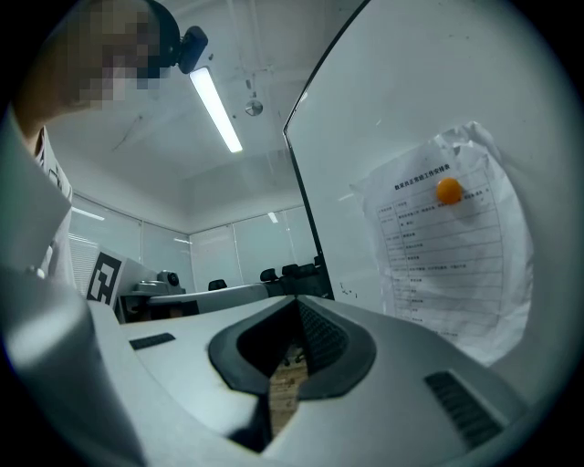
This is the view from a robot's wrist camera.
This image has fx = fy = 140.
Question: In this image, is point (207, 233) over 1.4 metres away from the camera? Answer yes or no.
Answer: yes

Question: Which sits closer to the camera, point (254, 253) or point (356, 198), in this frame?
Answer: point (356, 198)

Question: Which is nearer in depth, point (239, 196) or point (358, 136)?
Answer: point (358, 136)

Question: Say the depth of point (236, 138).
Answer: 1.51 metres

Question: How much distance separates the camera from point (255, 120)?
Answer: 1.92 metres

